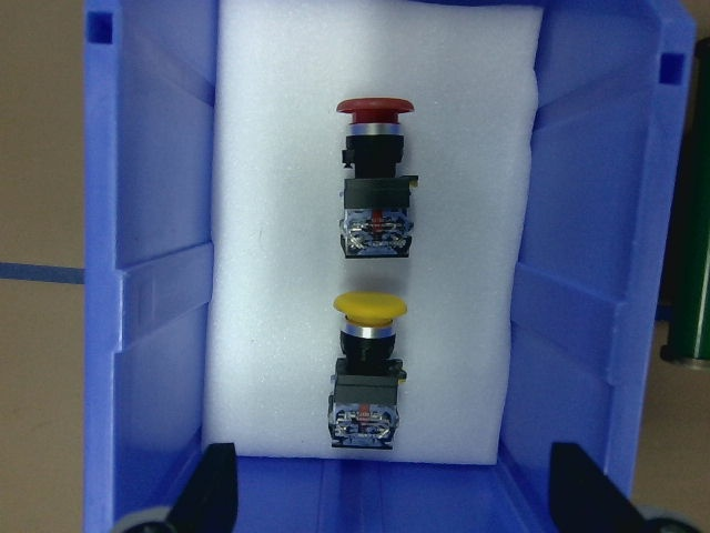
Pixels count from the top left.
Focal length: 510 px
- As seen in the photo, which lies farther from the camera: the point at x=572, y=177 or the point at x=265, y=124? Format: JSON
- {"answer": "point at x=265, y=124"}
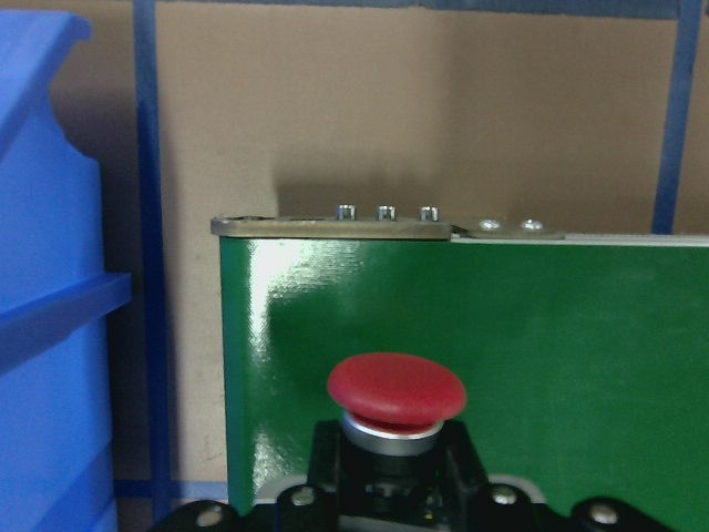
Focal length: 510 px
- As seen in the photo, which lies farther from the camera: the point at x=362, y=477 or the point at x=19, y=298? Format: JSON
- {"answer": "point at x=19, y=298"}
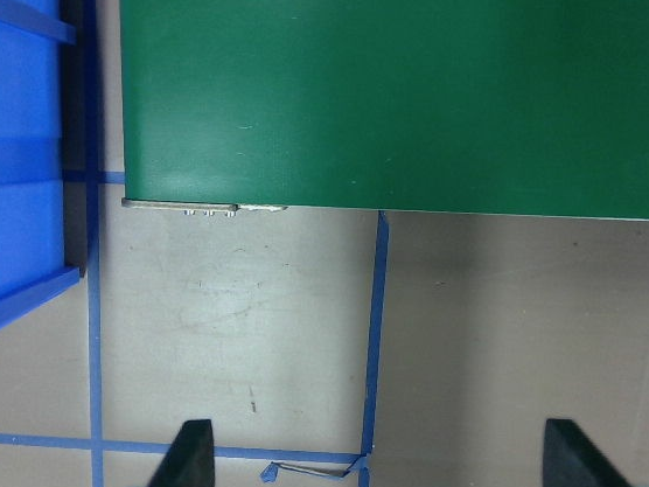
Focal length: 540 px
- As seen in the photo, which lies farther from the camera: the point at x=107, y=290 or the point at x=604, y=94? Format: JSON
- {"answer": "point at x=107, y=290"}
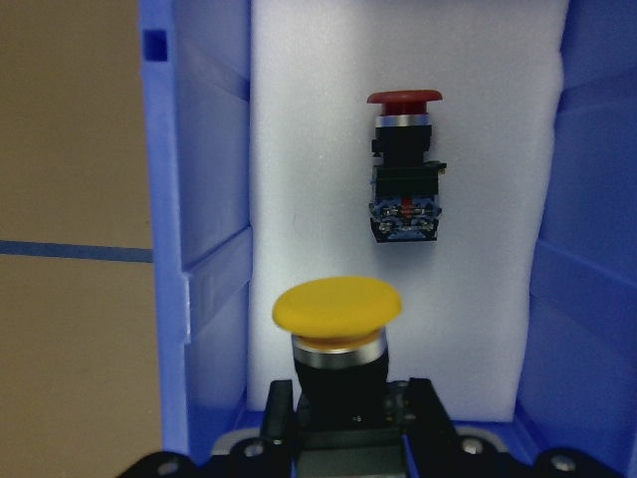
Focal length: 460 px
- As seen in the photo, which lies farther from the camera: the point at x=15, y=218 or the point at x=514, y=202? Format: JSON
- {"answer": "point at x=15, y=218"}
